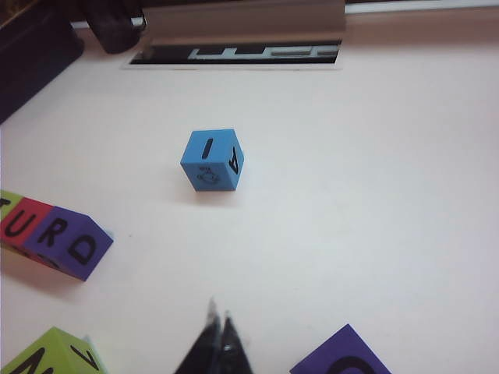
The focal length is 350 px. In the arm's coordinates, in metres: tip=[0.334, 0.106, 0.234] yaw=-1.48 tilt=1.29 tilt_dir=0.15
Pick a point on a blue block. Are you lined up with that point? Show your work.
Blue block: pixel (212, 161)
Going straight down, the gripper lands: below the picture
Offset right in the picture ≈ -0.072 m
Offset up in the picture ≈ 0.231 m
Picture right, in the arm's axes = (cos(yaw), sin(yaw)) = (cos(-1.48), sin(-1.48)) = (0.091, -0.996)
Picture up, in the arm's axes = (-sin(yaw), cos(yaw)) = (0.996, 0.091)
Move = offset right * picture right + offset up * picture up = -0.072 * (0.091, -0.996) + 0.231 * (0.996, 0.091) = (0.224, 0.093) m
Target = tip + move = (0.334, 0.106) + (0.224, 0.093) = (0.558, 0.199) m
Distance to move = sqrt(0.224^2 + 0.093^2) = 0.243 m
Lined up (within 0.02 m)? 0.243 >= 0.02, so no
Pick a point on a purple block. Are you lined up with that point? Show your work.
Purple block: pixel (68, 241)
Going straight down, the gripper lands: below the picture
Offset right in the picture ≈ -0.210 m
Offset up in the picture ≈ 0.151 m
Picture right, in the arm's axes = (cos(yaw), sin(yaw)) = (cos(-1.48), sin(-1.48)) = (0.091, -0.996)
Picture up, in the arm's axes = (-sin(yaw), cos(yaw)) = (0.996, 0.091)
Move = offset right * picture right + offset up * picture up = -0.210 * (0.091, -0.996) + 0.151 * (0.996, 0.091) = (0.131, 0.223) m
Target = tip + move = (0.334, 0.106) + (0.131, 0.223) = (0.465, 0.329) m
Distance to move = sqrt(0.131^2 + 0.223^2) = 0.259 m
Lined up (within 0.02 m)? 0.259 >= 0.02, so no
